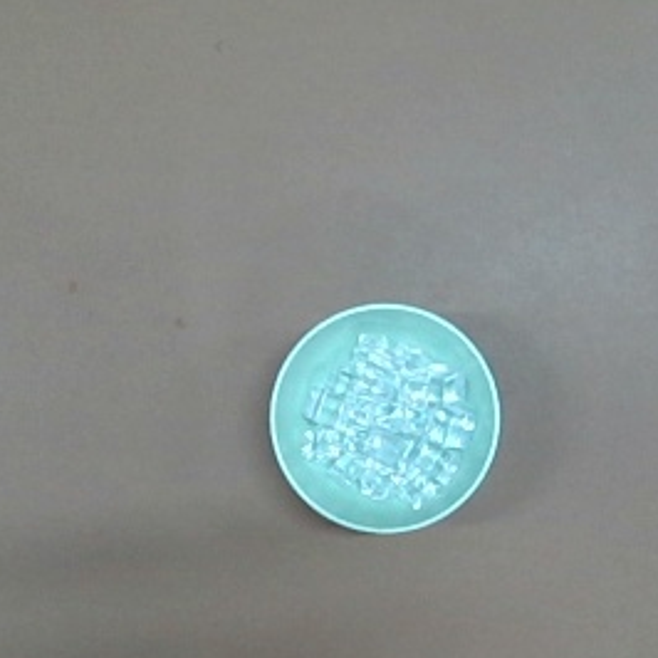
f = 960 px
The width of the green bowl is 0.136 meters.
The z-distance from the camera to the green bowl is 0.577 meters.
